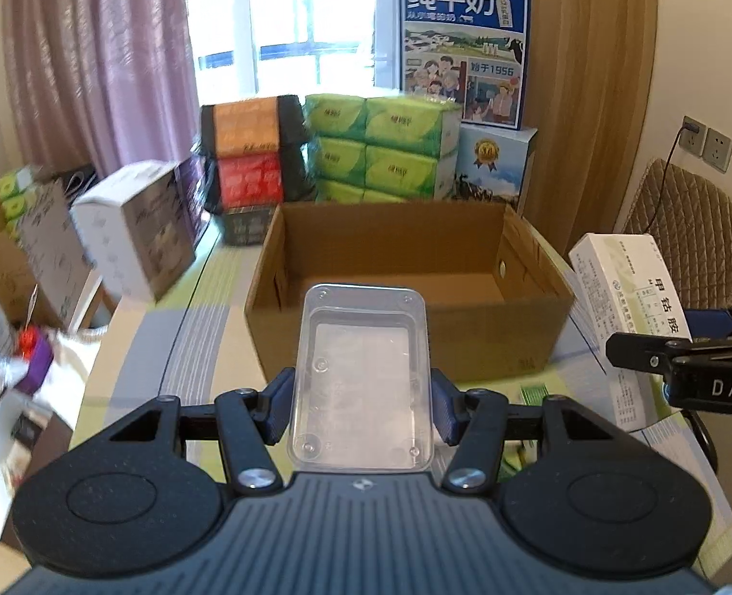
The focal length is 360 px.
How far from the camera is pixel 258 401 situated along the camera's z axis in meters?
0.101

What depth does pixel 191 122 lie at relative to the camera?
129.9cm

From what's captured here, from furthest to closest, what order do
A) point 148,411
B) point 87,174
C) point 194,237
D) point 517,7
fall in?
point 87,174
point 194,237
point 517,7
point 148,411

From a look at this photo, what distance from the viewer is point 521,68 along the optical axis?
0.466 metres

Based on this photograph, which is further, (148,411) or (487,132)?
(487,132)

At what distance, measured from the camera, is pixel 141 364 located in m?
0.415

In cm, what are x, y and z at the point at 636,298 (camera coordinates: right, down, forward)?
(21.2, 0.3, 22.3)

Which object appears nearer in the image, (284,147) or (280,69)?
(284,147)

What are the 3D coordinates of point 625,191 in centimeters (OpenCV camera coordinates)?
(69.1, -27.6, 74.1)

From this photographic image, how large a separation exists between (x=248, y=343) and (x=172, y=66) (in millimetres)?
1303

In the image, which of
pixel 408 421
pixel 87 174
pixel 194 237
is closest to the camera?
pixel 408 421

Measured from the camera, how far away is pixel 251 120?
486mm

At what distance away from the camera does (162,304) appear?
19.83 inches

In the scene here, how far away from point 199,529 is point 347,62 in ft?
5.473

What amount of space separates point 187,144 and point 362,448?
165.0cm

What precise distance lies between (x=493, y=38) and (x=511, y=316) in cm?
45.7

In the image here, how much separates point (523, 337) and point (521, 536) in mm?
333

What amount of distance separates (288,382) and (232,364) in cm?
34.4

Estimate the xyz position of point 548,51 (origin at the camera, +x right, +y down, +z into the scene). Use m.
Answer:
(0.413, -0.550, 0.589)

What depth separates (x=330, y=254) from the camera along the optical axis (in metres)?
0.511

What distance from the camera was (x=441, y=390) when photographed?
0.113 meters

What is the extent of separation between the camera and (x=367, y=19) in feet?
3.907
